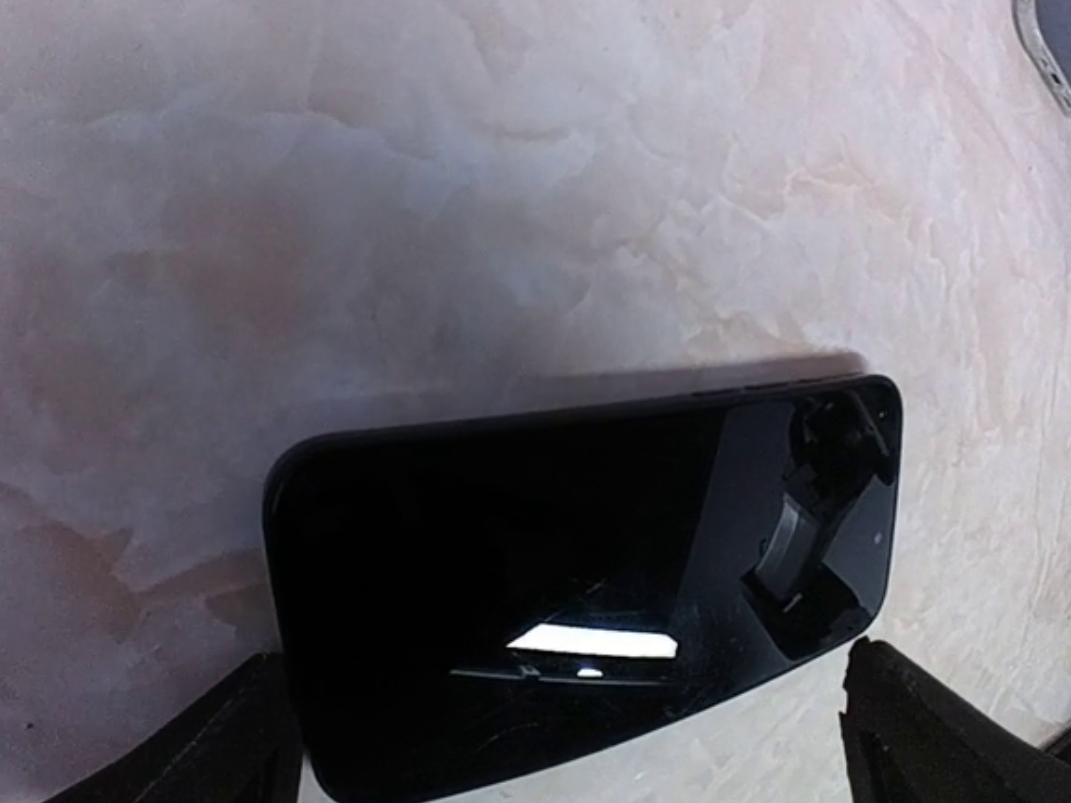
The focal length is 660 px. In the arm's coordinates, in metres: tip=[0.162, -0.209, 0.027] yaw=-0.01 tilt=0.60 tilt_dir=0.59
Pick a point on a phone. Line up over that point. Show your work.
Phone: at (587, 581)
Spot straight below the gripper: (524, 649)
Offset right in the picture ≈ 0.013 m
Offset up in the picture ≈ 0.010 m
Picture right, in the arm's axes = (cos(yaw), sin(yaw)) = (cos(-0.01), sin(-0.01)) = (1.000, -0.010)
Picture up, in the arm's axes = (-sin(yaw), cos(yaw)) = (0.010, 1.000)
Move = offset right × picture right + offset up × picture up = 0.013 × (1.000, -0.010) + 0.010 × (0.010, 1.000) = (0.013, 0.010) m
Target = tip + move = (0.162, -0.209) + (0.013, 0.010) = (0.175, -0.199) m
Distance to move = √(0.013² + 0.010²) = 0.016 m
Already lined up (within 0.02 m)? 0.016 < 0.02, so yes
